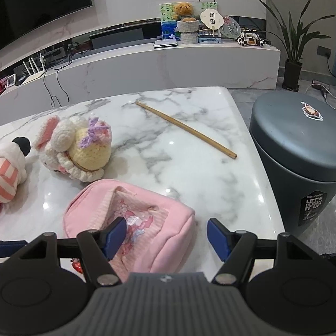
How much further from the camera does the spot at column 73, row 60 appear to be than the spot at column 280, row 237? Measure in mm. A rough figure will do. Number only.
1160
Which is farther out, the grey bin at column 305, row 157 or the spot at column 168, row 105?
spot at column 168, row 105
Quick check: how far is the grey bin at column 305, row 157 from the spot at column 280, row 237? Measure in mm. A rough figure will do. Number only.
236
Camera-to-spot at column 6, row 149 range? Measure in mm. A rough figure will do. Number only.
228
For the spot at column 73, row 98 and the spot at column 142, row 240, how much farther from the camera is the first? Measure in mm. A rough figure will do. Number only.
1148
